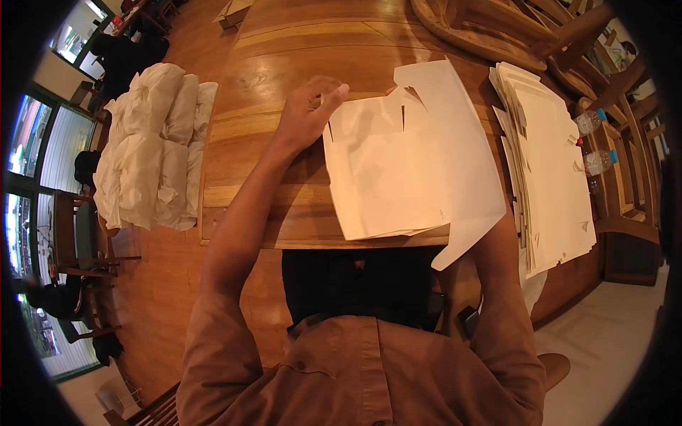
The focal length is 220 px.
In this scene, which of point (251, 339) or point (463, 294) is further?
point (463, 294)

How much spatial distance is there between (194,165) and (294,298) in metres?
0.461

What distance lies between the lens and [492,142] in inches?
13.44

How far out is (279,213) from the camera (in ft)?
1.124

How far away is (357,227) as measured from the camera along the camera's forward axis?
1.084 ft

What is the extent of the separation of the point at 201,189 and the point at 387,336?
1.387 feet

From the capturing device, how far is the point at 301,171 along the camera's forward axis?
34.8 centimetres

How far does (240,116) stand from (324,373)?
1.500 ft

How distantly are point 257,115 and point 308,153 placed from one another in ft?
0.442

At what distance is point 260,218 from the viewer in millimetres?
299

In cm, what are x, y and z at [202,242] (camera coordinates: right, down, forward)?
(-25.9, 6.0, 34.6)

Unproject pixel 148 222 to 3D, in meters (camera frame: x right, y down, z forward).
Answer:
(-0.429, 0.027, 0.345)

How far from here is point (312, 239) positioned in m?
0.338

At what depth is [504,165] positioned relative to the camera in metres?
0.331

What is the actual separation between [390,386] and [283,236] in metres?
0.270

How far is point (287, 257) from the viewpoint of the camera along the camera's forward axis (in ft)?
1.850

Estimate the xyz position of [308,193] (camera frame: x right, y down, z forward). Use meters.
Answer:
(-0.052, -0.028, 0.343)

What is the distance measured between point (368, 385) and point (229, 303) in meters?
0.218

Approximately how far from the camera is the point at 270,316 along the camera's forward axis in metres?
1.081
